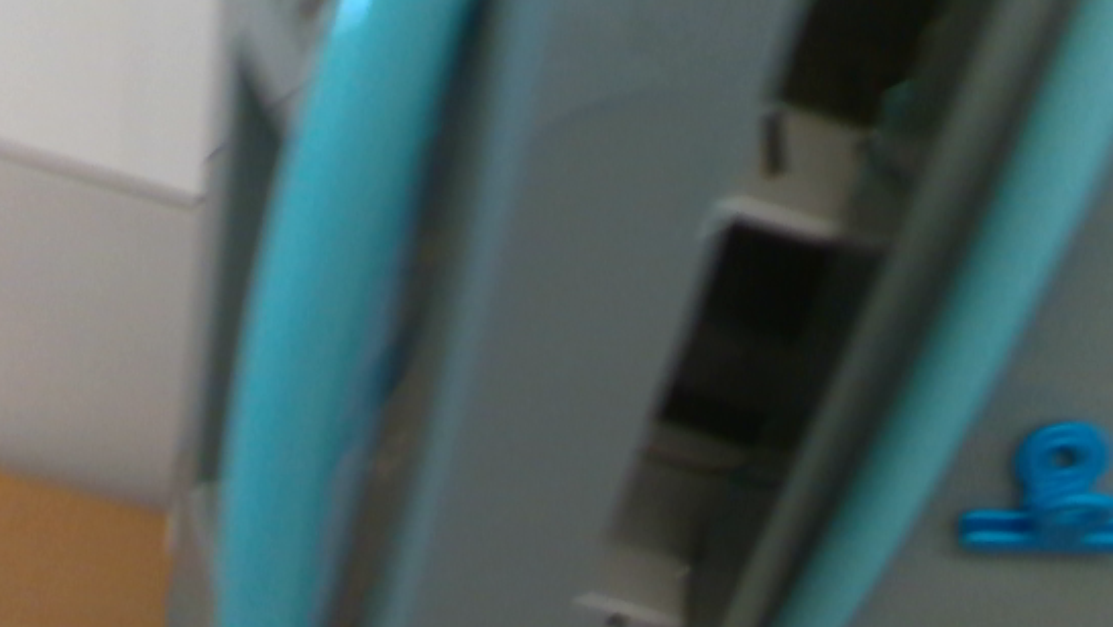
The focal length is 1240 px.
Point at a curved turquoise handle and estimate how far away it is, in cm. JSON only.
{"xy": [326, 316], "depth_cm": 21.2}
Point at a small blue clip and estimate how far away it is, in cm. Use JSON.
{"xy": [1055, 493], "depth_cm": 36.1}
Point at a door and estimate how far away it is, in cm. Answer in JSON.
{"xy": [1109, 235], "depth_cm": 32.1}
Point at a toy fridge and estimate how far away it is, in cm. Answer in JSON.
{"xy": [601, 235], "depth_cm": 21.8}
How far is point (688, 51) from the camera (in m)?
0.202
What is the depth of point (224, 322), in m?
0.361
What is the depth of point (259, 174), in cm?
33.3
